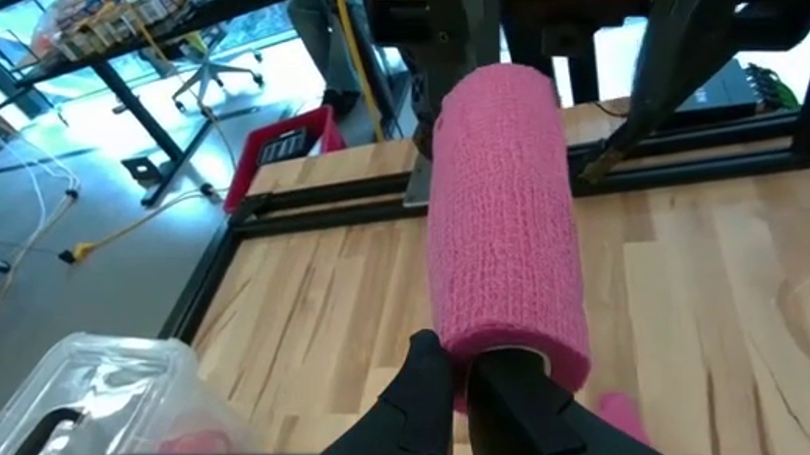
> What would you say the width of the long pink fabric bandage at (501, 231) is?
Approximately 1.3 inches.
> Find the depth of the long pink fabric bandage at (501, 231).
Approximately 4.2 inches.
